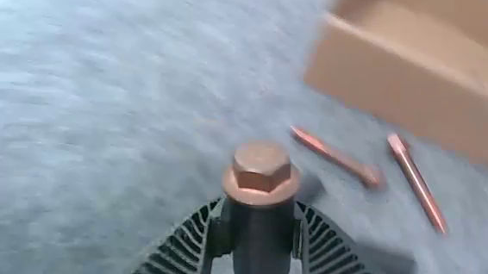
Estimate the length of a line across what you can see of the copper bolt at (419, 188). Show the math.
True size ≈ 7.8 cm
Endpoints: (392, 134), (441, 232)
Size in pixels = √((441 - 392)² + (232 - 134)²) = 110 px
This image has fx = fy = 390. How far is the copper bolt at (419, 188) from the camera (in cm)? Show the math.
Depth = focal length · true size / size in pixels = 390 · 7.8 / 110 = 27.7 cm
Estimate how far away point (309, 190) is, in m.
0.250
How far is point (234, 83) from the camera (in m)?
0.309
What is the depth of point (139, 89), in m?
0.285
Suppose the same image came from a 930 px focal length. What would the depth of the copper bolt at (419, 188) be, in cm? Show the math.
Depth = focal length · true size / size in pixels = 930 · 7.8 / 110 = 65.9 cm
